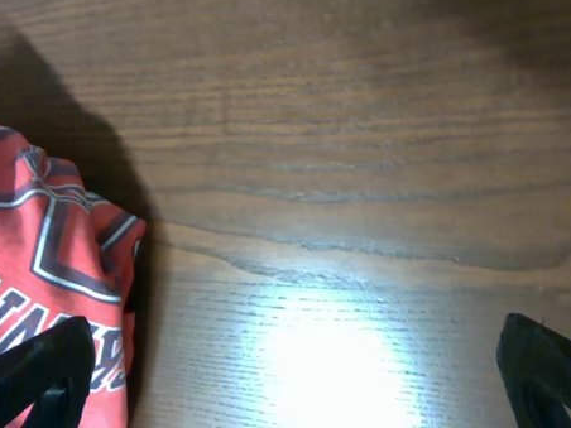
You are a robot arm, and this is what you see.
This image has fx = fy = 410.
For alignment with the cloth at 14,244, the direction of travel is left.
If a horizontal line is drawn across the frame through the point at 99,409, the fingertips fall above it.
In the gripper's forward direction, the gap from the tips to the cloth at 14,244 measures 10.3 centimeters.
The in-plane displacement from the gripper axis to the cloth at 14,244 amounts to 14.0 centimeters to the left and 3.4 centimeters down.
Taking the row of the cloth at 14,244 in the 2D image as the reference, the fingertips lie below it.
